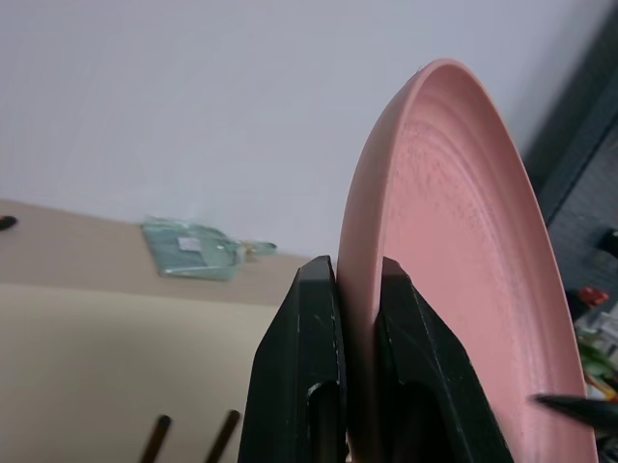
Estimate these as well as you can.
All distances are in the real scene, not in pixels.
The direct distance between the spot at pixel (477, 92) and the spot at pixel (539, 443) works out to 17.5 cm.
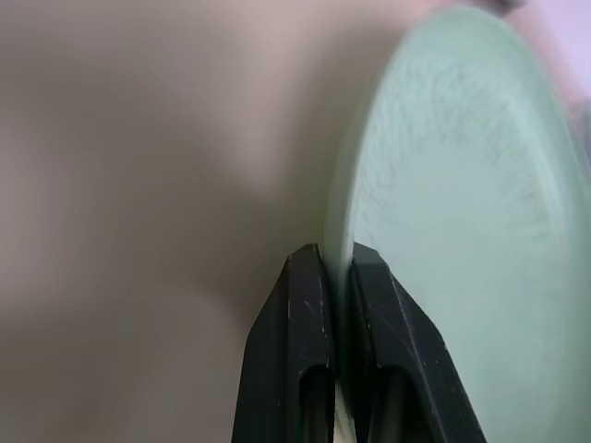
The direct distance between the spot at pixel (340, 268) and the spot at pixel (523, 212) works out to 14.9 cm.
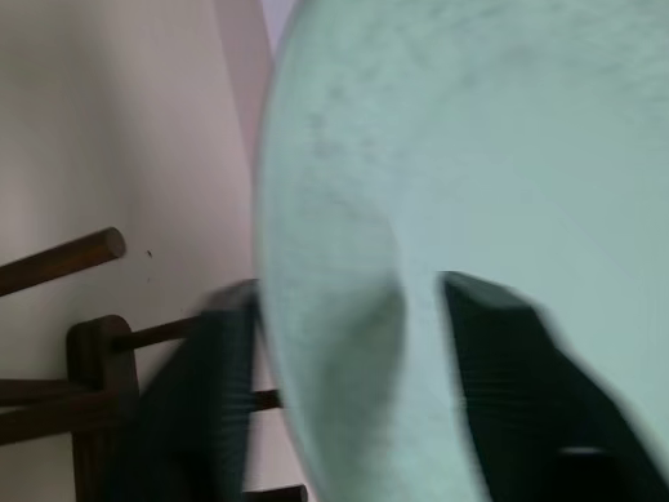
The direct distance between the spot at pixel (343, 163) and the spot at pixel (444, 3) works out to 4.9 cm.
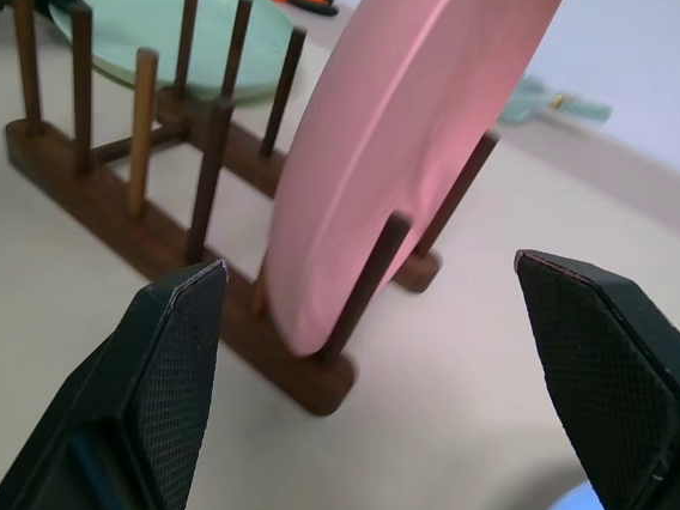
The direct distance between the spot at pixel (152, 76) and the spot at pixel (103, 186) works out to 7.4 cm.
